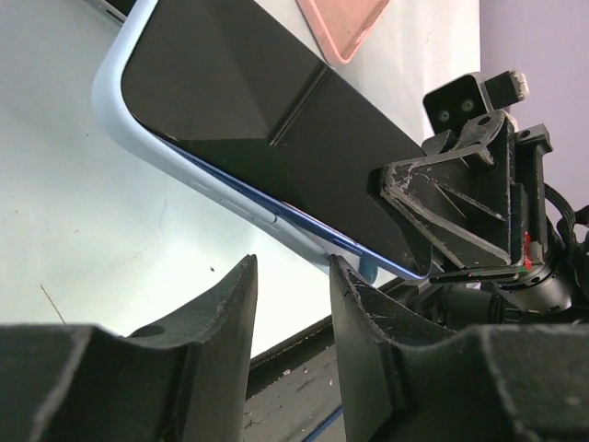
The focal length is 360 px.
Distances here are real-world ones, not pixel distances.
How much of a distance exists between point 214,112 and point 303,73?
1.81 inches

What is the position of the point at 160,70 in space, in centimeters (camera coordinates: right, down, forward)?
(-3.8, -4.2, 9.8)

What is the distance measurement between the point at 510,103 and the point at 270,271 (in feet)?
0.670

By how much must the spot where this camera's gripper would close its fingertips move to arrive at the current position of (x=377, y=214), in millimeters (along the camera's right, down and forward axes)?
(36, -22, 3)

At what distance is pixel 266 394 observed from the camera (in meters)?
0.228

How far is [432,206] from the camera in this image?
0.539 ft

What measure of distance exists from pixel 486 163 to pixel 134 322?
19.8 centimetres

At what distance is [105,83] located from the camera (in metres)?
0.090

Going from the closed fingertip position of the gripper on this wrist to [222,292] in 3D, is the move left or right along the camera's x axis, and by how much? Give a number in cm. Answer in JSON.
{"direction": "left", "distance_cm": 2.0}

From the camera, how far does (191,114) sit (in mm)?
102

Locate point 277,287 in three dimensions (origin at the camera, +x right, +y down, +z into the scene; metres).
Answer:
(-0.013, 0.042, 0.239)

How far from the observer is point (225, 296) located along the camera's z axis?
0.101 meters

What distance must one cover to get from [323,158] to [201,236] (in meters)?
0.087

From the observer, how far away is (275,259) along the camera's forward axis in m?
0.237

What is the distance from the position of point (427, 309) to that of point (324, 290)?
20.7 centimetres

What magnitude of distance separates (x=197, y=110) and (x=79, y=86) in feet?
0.243

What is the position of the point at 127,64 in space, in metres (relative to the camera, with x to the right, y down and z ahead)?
(-0.044, -0.041, 0.093)

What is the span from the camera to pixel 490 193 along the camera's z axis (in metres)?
0.195

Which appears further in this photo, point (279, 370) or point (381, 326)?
point (279, 370)

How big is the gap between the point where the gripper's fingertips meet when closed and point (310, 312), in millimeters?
129

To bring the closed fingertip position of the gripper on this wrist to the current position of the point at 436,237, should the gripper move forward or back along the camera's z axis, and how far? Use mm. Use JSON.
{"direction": "forward", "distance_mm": 20}

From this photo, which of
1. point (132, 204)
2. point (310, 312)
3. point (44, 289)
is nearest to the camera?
point (44, 289)

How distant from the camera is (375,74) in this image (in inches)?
13.22

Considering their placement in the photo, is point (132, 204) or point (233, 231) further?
point (233, 231)

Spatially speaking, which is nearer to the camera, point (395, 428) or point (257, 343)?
point (395, 428)

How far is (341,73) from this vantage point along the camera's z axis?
29.2 centimetres

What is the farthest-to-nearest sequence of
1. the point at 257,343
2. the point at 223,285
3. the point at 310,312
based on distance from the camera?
the point at 310,312 → the point at 257,343 → the point at 223,285
